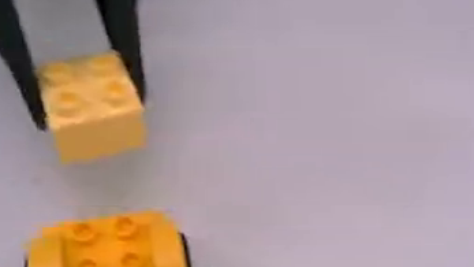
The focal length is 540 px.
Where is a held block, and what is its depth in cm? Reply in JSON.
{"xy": [92, 110], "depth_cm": 18.3}
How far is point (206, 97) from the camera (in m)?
0.292
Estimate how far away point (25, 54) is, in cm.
18.3
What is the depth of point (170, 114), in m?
0.281
